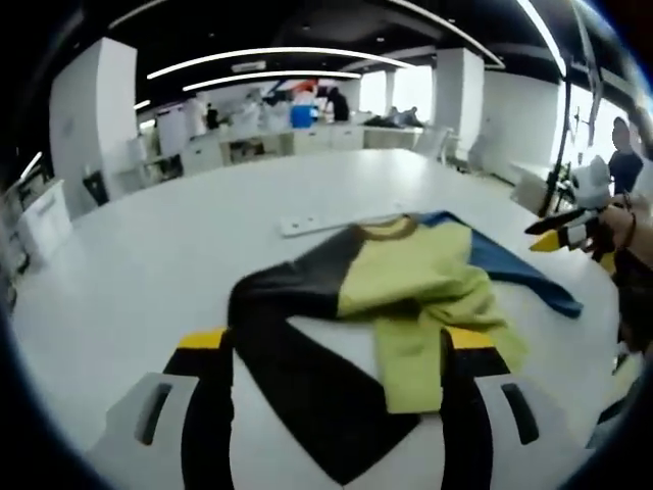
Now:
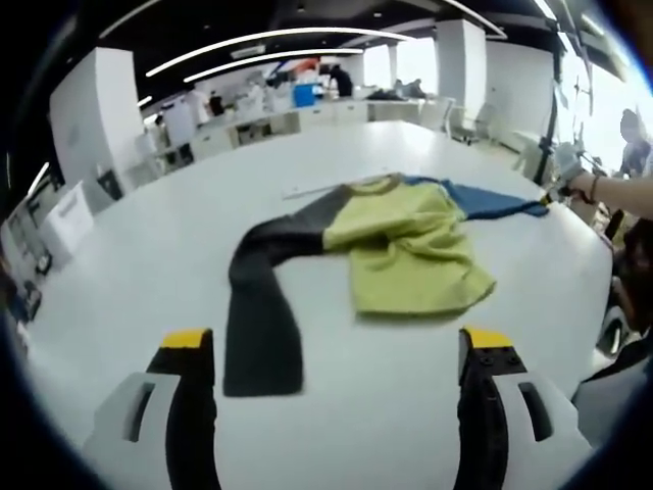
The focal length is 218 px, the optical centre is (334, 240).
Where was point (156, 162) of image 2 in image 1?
[146, 170]
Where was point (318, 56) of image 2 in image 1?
[317, 78]
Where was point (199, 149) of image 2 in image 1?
[189, 162]
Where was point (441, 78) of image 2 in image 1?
[436, 106]
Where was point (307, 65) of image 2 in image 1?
[305, 87]
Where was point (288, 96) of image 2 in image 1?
[284, 116]
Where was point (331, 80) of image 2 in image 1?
[327, 103]
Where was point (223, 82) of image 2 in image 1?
[221, 95]
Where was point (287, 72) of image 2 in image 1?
[285, 92]
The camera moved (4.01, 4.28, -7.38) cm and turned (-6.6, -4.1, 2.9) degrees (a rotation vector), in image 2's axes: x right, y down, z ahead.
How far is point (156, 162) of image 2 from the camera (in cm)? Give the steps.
Same point in image 1: (146, 170)
Lens distortion: too large to triangulate
Estimated depth ≈ 195.7 cm
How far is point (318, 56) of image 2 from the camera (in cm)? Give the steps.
Same point in image 1: (317, 78)
Lens distortion: too large to triangulate
Estimated depth ≈ 437.7 cm
